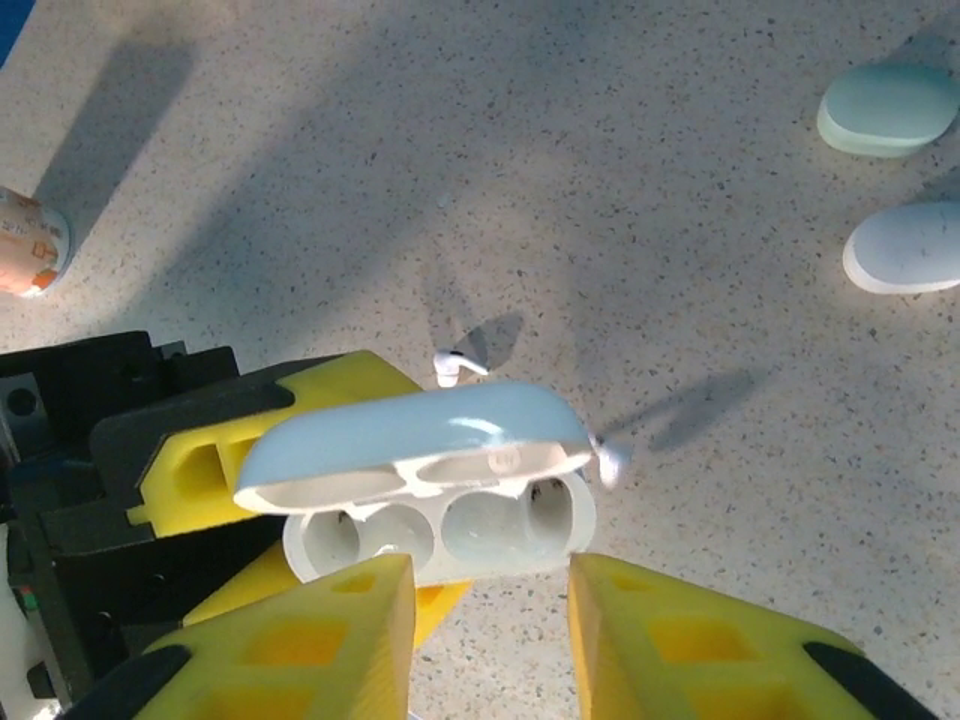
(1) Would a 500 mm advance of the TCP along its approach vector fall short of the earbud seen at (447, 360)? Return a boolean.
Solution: false
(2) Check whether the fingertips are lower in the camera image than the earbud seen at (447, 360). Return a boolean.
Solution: true
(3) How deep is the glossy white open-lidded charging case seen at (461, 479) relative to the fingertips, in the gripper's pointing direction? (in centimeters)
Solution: roughly 1.4 cm
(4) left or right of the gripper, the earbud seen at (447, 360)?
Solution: left
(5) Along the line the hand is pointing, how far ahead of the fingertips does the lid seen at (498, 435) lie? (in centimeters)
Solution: roughly 0.7 cm
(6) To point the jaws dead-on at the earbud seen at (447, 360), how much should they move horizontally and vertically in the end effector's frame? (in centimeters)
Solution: left by 2.2 cm / down by 7.6 cm
